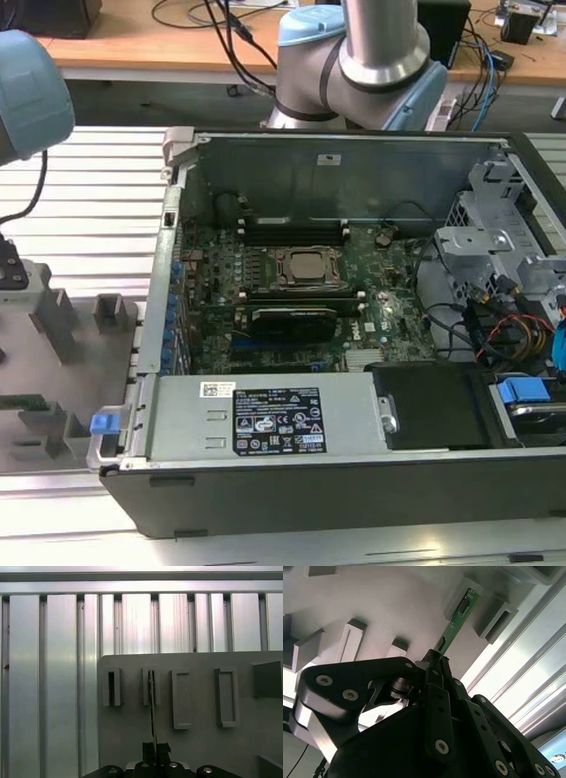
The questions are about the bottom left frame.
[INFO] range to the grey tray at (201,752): 0.193 m.
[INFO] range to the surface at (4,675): 0.208 m.
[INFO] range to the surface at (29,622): 0.208 m.
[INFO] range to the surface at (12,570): 0.208 m.
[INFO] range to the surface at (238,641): 0.209 m.
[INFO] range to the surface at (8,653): 0.210 m.
